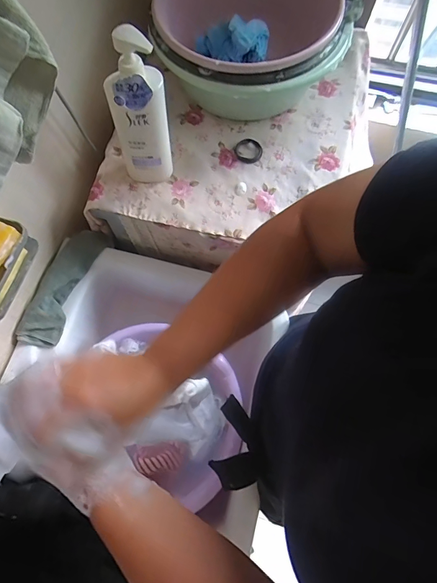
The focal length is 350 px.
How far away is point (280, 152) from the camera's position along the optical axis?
70.4 cm

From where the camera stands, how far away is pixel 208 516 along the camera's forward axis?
1.982ft

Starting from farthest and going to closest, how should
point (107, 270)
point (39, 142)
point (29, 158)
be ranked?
point (107, 270) → point (39, 142) → point (29, 158)

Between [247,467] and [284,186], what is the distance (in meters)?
0.504

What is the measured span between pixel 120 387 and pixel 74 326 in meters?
0.493

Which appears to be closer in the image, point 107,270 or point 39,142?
point 39,142

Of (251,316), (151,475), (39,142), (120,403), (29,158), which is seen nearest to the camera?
(120,403)

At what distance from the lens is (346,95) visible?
2.474 ft

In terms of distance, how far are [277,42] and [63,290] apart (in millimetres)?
840

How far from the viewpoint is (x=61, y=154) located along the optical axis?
0.651 metres

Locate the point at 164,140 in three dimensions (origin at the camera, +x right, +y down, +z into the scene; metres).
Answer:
(-0.094, -0.263, 0.594)

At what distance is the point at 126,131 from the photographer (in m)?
0.553

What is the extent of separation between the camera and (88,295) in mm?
742

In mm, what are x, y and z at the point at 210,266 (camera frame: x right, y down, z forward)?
(-18, -57, 759)

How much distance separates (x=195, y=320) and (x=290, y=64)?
51.3cm

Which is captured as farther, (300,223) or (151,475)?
(151,475)

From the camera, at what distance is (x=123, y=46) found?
0.432 meters

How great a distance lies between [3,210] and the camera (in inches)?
24.05

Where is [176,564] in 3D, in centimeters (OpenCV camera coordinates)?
(-3.5, 22.5, 29.9)

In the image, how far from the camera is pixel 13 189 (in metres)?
0.606

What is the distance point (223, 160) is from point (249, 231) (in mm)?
165

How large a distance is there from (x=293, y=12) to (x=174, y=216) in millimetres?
584
